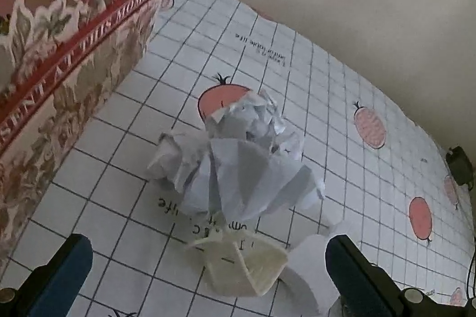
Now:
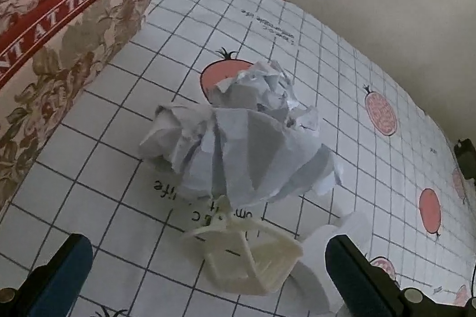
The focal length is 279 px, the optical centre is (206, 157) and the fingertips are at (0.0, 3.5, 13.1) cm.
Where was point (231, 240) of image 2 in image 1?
[226, 250]
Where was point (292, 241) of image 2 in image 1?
[280, 250]
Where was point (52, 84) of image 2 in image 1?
[67, 115]
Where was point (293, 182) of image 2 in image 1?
[280, 198]
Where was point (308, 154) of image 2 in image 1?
[289, 176]
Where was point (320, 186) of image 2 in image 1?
[303, 201]
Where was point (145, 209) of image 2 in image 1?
[151, 224]
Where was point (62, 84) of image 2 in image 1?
[76, 114]
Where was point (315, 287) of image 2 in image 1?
[305, 292]
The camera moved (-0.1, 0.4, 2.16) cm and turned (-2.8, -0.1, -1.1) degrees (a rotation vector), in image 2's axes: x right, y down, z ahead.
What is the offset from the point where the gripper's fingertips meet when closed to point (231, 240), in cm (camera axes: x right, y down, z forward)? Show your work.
In image 1: (226, 250)
Lens distortion: small
Corrected for the turn = (226, 250) rotated by (2.8, 0.1, 1.1) degrees = (225, 235)
Parallax in x = 225 - 231 = -6 px, too small to triangulate
Depth: about 14.0 cm
Right of the camera = (x - centre x) * depth / focal length = (231 - 206) * 14.0 / 279 = 1.3 cm
Down from the camera = (y - centre y) * depth / focal length = (240 - 157) * 14.0 / 279 = 4.2 cm
From the fingertips = (right, down, depth) - fingertips = (1.3, 4.2, 14.0) - (0.0, 3.5, 13.1) = (1.3, 0.7, 0.9) cm
If I closed now, would that point be between the fingertips? maybe
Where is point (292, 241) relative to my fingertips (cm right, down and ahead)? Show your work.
In image 1: (280, 250)
Lens distortion: small
Corrected for the turn = (280, 250) rotated by (2.8, 0.1, 1.1) degrees = (278, 236)
Parallax in x = 278 - 292 = -14 px
Pixels from centre = 278 - 206 = 72 px
Depth = (focal length * move right - pixels from centre * move ahead) / parallax = (279 * (-0.1) - 72 * 2.16) / (-14) = (-27.9 - 155.52) / (-14) = -183.42 / (-14) = 13.1 cm
Right of the camera: about 4.3 cm
Down from the camera: about 4.2 cm
From the fingertips = (right, down, depth) - fingertips = (4.3, 4.2, 13.1) - (0.0, 3.5, 13.1) = (4.3, 0.7, 0.0) cm
If I closed now, would that point be between the fingertips? maybe
